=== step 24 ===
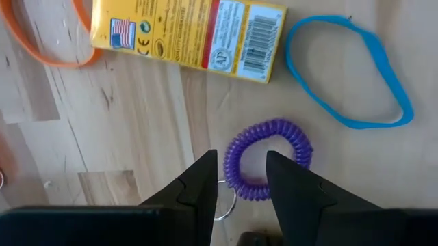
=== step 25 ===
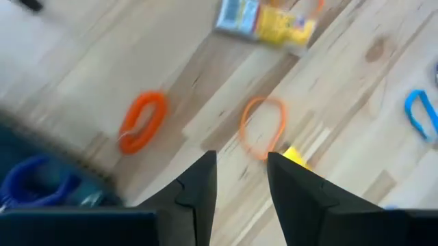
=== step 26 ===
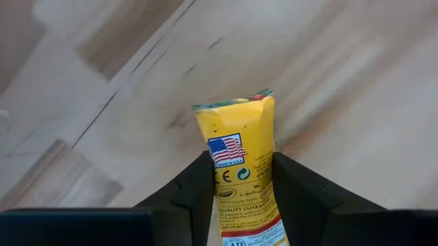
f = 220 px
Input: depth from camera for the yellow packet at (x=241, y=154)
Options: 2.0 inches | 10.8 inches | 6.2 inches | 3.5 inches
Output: 3.5 inches
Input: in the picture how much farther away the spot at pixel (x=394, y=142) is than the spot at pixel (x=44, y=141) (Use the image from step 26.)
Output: 0.9 inches
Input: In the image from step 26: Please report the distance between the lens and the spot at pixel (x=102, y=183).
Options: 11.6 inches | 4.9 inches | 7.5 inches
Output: 4.9 inches
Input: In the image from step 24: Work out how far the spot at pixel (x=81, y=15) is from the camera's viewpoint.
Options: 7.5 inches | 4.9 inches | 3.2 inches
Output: 4.9 inches
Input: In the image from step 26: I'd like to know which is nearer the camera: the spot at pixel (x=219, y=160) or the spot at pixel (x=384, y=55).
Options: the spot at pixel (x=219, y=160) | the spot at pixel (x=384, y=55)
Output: the spot at pixel (x=219, y=160)
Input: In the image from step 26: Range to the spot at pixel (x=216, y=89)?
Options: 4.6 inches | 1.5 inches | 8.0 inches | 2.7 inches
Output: 4.6 inches
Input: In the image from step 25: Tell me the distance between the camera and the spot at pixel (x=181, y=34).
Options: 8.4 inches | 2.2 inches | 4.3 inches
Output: 8.4 inches
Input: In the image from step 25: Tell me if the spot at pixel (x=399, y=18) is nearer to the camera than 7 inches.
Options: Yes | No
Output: No
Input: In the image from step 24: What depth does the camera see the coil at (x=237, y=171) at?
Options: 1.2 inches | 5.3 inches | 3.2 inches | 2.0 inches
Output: 5.3 inches
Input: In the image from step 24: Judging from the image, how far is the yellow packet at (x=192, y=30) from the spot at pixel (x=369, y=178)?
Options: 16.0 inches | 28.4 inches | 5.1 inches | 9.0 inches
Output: 5.1 inches
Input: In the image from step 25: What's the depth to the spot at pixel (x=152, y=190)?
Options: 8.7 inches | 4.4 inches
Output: 8.7 inches
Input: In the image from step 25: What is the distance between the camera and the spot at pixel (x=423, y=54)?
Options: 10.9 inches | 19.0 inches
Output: 10.9 inches
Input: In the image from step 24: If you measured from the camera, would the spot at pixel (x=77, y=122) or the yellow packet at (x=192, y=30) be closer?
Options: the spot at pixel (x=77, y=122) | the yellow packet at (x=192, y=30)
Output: the yellow packet at (x=192, y=30)
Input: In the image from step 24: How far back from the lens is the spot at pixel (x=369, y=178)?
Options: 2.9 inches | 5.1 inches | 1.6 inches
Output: 5.1 inches
